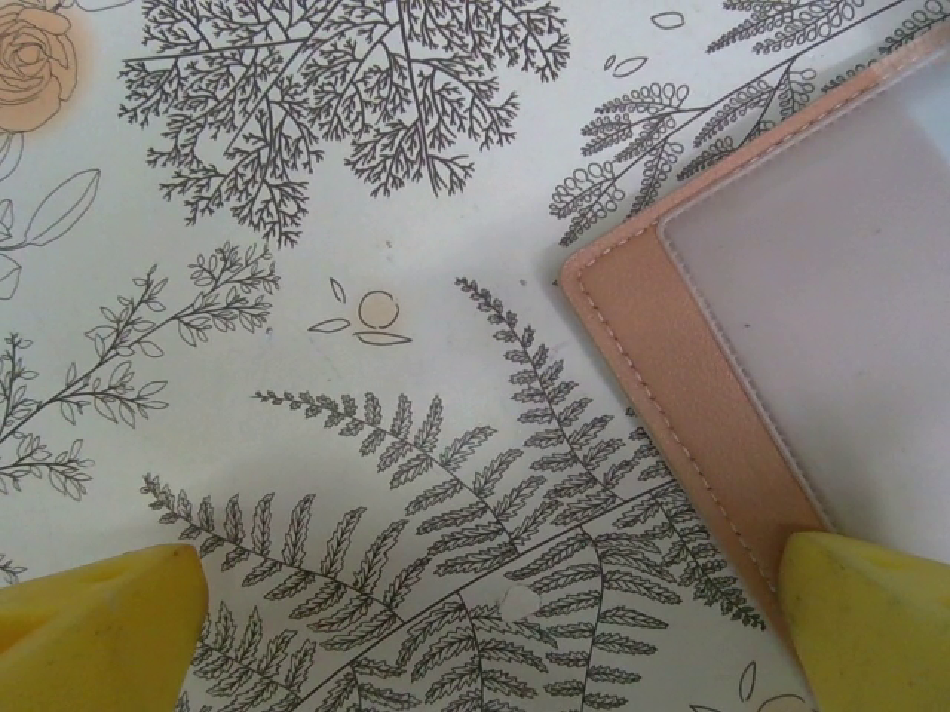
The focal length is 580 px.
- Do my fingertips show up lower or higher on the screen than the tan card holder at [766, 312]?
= lower
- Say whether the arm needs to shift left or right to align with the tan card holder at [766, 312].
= right
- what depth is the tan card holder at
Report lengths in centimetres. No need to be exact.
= 10
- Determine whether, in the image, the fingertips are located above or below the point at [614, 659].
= above
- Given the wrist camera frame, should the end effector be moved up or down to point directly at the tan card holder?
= up
